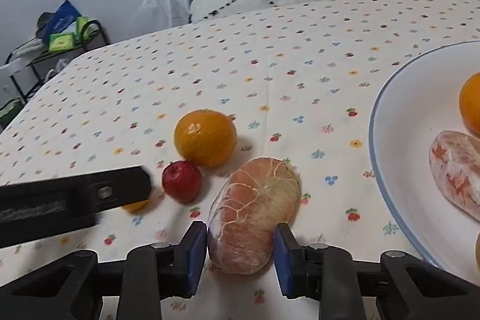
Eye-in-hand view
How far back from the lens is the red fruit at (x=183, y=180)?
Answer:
The depth is 19.9 centimeters.
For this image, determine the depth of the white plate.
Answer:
Roughly 18.5 centimeters.
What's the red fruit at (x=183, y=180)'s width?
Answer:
Somewhere near 2.4 centimeters.
